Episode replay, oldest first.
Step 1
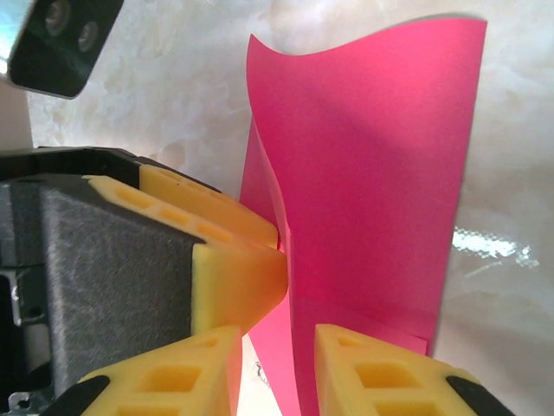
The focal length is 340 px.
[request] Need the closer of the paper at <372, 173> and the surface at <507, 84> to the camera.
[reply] surface at <507, 84>
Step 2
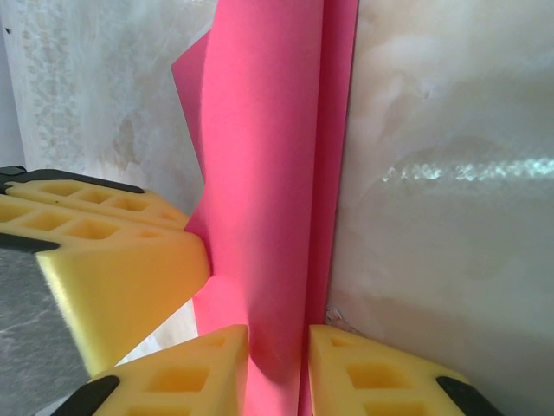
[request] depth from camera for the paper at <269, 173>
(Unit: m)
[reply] 0.084
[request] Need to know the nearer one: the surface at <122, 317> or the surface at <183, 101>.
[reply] surface at <122, 317>
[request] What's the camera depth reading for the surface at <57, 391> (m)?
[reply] 0.067
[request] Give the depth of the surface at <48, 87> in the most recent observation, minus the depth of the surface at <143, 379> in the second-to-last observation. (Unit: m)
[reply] 0.274
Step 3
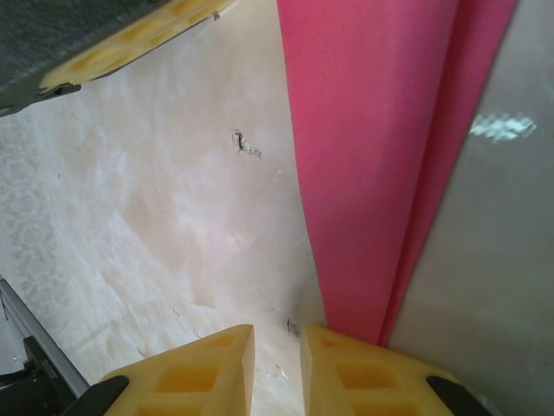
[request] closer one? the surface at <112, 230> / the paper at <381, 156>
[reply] paper at <381, 156>
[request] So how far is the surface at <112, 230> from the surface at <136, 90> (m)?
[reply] 0.078
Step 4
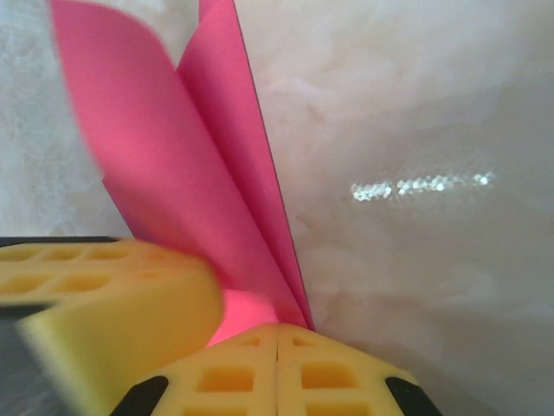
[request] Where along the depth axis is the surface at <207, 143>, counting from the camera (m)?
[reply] 0.093
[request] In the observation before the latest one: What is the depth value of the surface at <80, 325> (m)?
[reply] 0.258
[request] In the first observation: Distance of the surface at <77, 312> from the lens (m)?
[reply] 0.078
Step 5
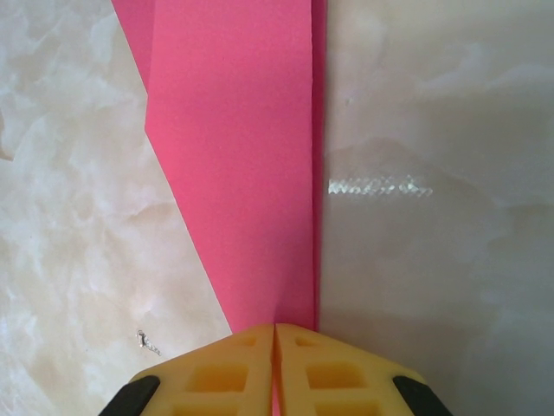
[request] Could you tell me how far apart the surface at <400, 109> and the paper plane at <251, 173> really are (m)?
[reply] 0.039
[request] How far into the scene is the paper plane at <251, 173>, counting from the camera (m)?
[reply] 0.090
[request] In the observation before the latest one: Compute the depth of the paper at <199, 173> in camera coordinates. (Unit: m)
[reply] 0.089
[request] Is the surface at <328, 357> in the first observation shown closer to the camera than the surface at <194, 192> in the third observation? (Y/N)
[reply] Y
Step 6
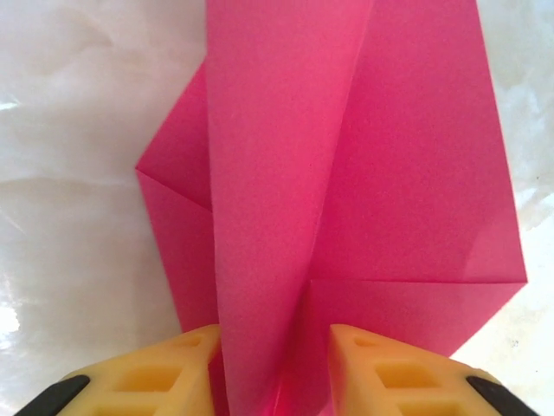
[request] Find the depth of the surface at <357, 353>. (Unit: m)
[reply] 0.072
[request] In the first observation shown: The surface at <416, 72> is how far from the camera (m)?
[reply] 0.114
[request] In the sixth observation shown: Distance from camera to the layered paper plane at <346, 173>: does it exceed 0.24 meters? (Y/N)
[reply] N
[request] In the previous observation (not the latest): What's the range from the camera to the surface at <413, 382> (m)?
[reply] 0.061
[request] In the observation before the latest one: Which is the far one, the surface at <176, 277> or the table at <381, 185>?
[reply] surface at <176, 277>
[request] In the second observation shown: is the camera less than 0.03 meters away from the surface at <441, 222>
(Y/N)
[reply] N
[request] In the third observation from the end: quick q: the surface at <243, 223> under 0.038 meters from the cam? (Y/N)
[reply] N
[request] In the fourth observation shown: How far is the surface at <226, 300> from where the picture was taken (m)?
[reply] 0.096
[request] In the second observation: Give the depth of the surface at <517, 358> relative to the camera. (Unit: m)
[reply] 0.061
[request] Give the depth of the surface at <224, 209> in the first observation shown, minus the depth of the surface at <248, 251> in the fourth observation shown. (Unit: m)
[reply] 0.046
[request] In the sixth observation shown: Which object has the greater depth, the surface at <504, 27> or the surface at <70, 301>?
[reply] surface at <504, 27>
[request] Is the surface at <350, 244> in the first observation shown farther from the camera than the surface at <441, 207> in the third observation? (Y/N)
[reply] Y
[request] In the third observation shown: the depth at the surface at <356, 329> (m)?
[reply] 0.082
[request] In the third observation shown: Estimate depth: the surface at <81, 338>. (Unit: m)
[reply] 0.265
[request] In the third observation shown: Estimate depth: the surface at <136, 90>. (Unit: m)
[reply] 0.130
